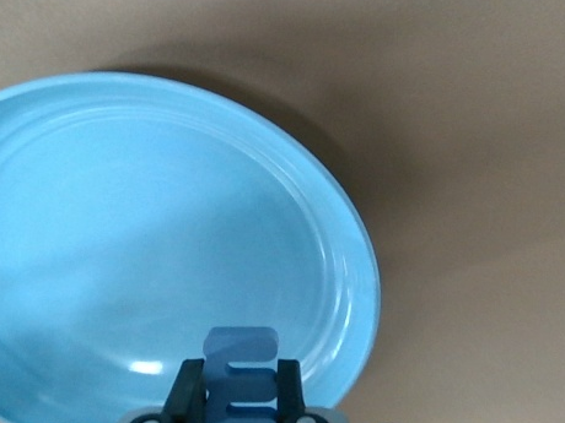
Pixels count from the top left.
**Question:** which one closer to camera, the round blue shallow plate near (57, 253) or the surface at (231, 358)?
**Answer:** surface at (231, 358)

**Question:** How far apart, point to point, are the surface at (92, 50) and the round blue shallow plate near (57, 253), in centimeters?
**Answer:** 8.7

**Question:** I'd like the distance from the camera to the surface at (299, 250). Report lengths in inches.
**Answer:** 7.9

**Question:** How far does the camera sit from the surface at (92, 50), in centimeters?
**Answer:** 17.1

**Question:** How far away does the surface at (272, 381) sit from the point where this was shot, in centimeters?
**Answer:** 14.7

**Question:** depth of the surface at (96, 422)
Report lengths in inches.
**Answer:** 9.3

